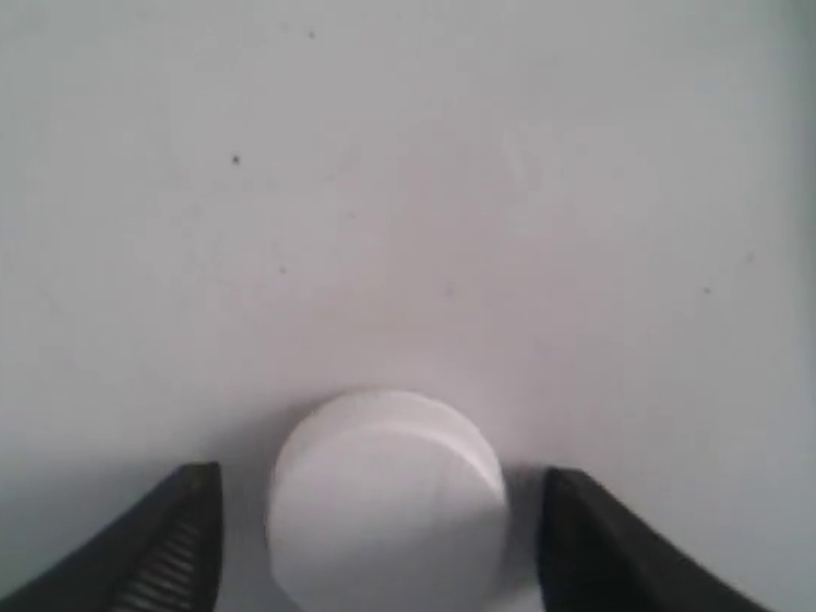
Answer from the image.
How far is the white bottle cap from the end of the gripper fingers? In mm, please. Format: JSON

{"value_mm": 12}

